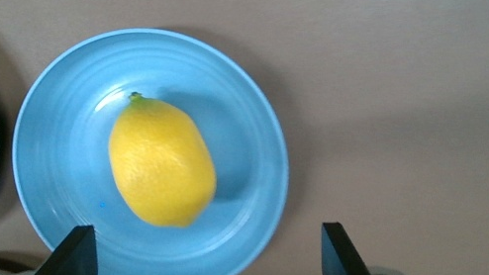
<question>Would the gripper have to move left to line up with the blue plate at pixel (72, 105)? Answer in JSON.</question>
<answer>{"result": true}</answer>
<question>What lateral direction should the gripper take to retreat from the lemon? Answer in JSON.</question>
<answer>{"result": "right"}</answer>
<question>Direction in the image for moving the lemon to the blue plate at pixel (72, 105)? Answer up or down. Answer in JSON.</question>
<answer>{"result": "up"}</answer>
